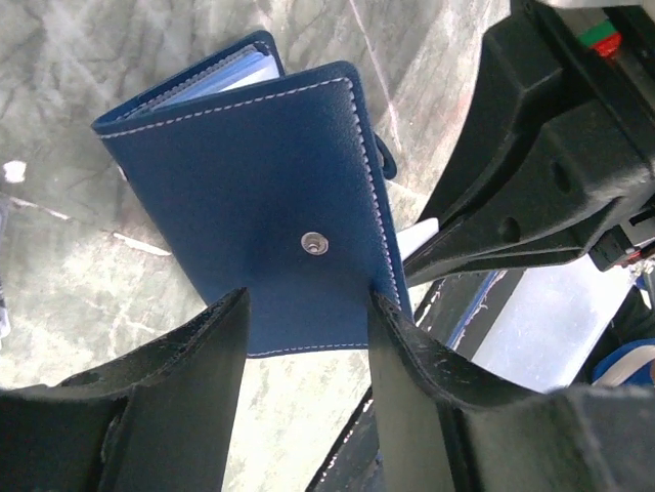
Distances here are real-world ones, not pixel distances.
d(the spot at pixel (238, 147), the spot at pixel (97, 72)): 58 mm.
estimated depth of the spot at pixel (442, 273): 187 mm.
lens-to-spot at pixel (293, 423) distance: 284 mm.
